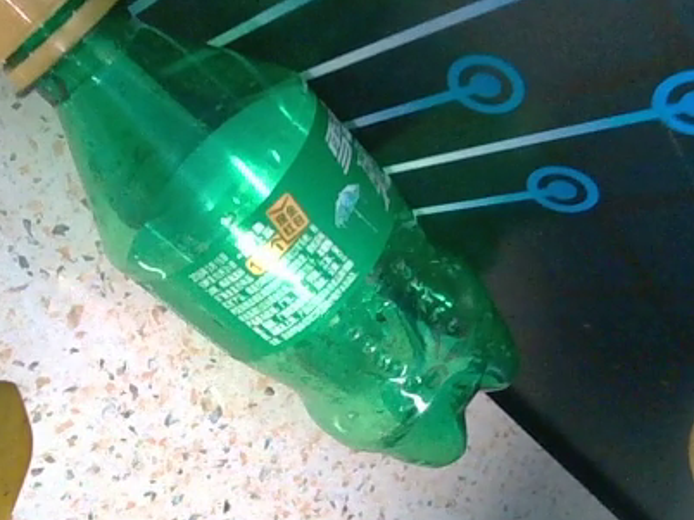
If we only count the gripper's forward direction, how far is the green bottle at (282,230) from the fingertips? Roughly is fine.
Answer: 0.05 metres.
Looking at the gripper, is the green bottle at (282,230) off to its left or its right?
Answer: left
